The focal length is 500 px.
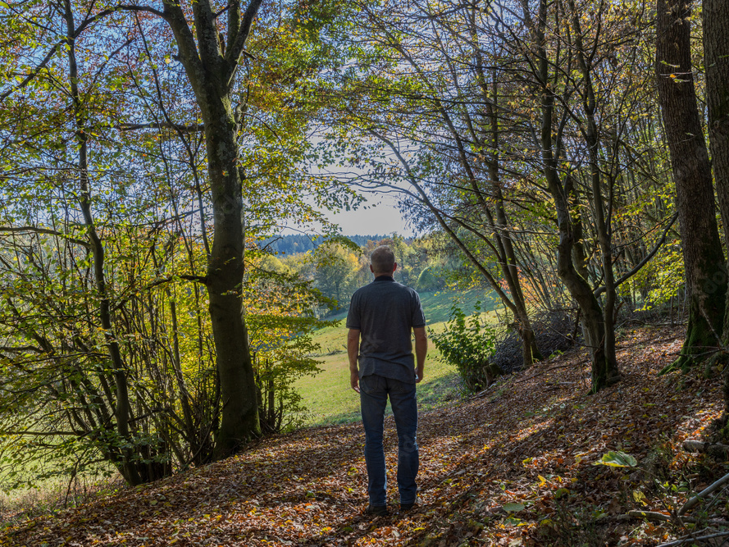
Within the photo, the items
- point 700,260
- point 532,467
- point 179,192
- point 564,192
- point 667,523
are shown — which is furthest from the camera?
point 179,192

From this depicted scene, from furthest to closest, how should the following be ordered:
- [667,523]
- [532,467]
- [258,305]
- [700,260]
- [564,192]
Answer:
[258,305]
[564,192]
[700,260]
[532,467]
[667,523]

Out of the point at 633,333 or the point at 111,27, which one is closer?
the point at 111,27

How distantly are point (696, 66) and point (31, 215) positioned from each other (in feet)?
31.0

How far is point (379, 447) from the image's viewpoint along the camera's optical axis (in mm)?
3772

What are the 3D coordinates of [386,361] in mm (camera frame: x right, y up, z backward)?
(166, -654, -3712)

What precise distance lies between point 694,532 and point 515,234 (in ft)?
36.3

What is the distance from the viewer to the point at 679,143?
15.9 feet

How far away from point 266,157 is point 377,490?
5860 millimetres

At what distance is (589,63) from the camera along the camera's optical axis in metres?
4.72

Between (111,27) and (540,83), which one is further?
(111,27)

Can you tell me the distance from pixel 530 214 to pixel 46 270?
8.30 metres

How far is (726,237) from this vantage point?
13.8 feet

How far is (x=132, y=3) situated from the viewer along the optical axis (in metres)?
7.81

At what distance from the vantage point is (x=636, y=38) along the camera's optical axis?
205 inches

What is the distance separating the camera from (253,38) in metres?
9.22

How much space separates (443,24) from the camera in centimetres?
479

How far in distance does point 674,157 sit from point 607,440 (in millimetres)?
3037

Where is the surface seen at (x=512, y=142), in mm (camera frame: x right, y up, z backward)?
(2310, 2050, -7747)

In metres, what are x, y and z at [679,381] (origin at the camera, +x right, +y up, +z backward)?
(2.75, -0.95, -4.30)

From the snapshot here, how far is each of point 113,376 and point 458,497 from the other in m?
5.65

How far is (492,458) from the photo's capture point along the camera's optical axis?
469cm

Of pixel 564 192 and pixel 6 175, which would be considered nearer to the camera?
pixel 6 175
